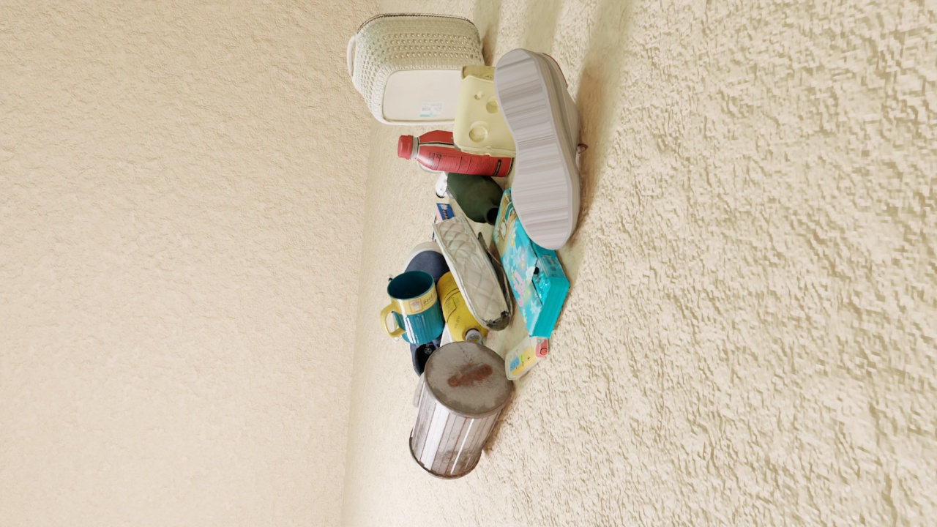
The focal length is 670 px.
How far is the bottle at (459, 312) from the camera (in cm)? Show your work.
Edges: (440, 277), (483, 343)
Actual span ≈ 13.3 cm
Span in pixels = √((483 - 440)² + (343 - 277)²) = 79 px
Distance = focal length × actual span / span in pixels = 670 × 13.3 / 79 = 112.8 cm
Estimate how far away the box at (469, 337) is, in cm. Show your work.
Edges: (412, 401), (483, 334)
Actual span ≈ 16.7 cm
Span in pixels = √((483 - 412)² + (401 - 334)²) = 98 px
Distance = focal length × actual span / span in pixels = 670 × 16.7 / 98 = 114.2 cm
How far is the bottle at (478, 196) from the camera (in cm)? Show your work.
Edges: (446, 191), (503, 191)
Actual span ≈ 9.3 cm
Span in pixels = 503 - 446 = 57 px
Distance = focal length × actual span / span in pixels = 670 × 9.3 / 57 = 109.3 cm
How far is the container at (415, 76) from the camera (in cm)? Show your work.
Edges: (346, 63), (484, 63)
Actual span ≈ 25.2 cm
Span in pixels = 484 - 346 = 138 px
Distance = focal length × actual span / span in pixels = 670 × 25.2 / 138 = 122.3 cm
